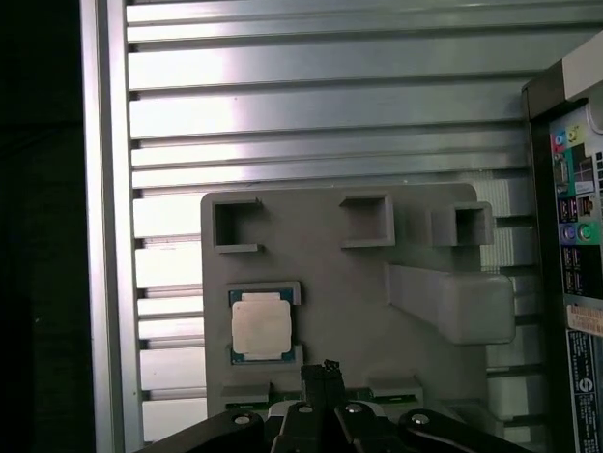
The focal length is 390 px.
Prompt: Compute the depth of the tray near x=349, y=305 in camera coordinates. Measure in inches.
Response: 11.7 in

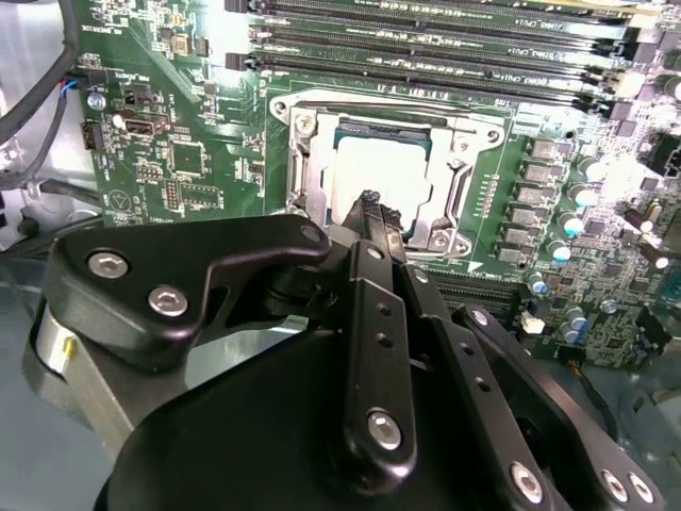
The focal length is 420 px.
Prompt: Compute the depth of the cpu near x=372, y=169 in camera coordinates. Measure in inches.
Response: 7.4 in

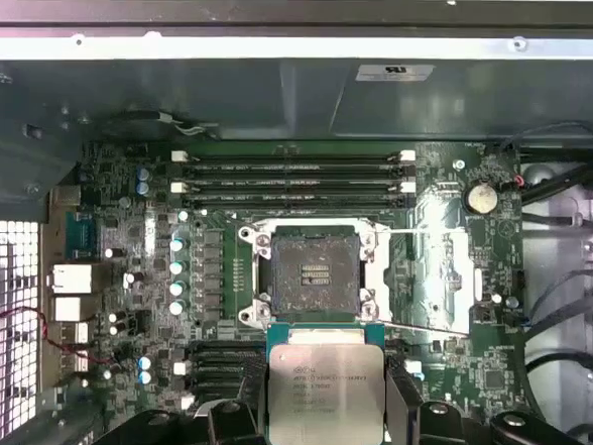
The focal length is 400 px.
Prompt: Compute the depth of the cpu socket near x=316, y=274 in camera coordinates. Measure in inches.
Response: 10.2 in

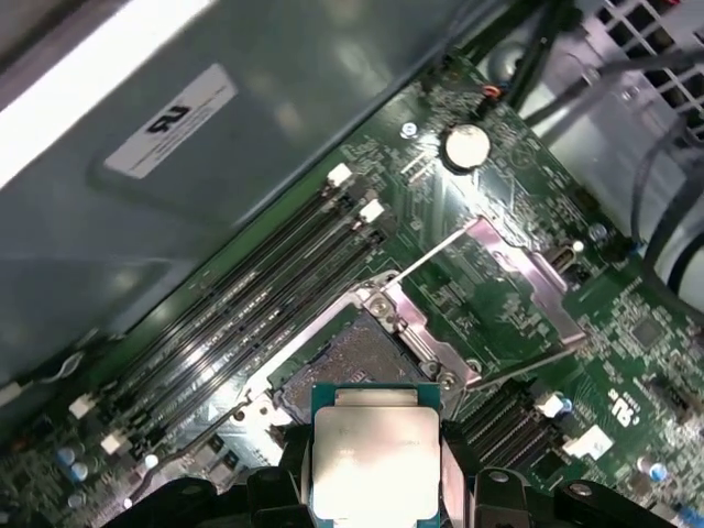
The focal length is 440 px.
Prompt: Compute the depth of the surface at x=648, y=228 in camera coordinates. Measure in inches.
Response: 8.5 in

